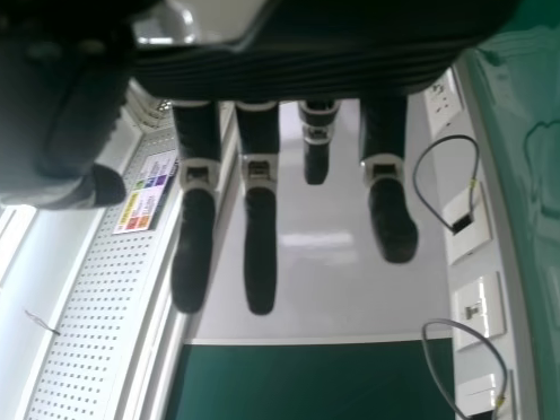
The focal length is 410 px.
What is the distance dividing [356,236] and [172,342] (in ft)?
1.346

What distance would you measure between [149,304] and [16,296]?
1.181 feet

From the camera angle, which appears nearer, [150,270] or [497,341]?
[497,341]

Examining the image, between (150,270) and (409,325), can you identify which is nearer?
(409,325)

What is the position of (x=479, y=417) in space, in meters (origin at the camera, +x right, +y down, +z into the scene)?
(0.249, 0.263, 0.444)

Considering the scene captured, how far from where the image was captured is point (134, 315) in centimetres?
88.3

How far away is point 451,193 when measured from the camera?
2.151 ft

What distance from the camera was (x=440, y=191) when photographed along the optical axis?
0.688 m

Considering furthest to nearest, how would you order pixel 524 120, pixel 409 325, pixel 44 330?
pixel 44 330 → pixel 409 325 → pixel 524 120

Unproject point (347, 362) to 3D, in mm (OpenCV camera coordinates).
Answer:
(106, 242, 623)

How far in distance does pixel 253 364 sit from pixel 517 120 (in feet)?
1.848

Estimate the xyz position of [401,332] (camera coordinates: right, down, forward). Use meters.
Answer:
(0.189, 0.193, 0.616)

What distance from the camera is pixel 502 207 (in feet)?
1.801

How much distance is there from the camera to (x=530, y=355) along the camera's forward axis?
16.89 inches

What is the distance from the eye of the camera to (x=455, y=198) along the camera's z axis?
628 millimetres

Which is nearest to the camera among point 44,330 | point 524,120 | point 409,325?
point 524,120

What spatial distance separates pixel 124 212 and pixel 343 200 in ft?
2.180

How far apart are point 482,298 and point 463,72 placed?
0.423m

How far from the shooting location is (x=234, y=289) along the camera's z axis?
2.672 ft

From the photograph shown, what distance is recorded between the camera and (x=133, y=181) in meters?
1.239

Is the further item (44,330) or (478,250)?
(44,330)

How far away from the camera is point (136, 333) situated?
2.639 feet

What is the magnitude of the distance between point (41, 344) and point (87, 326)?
151 mm
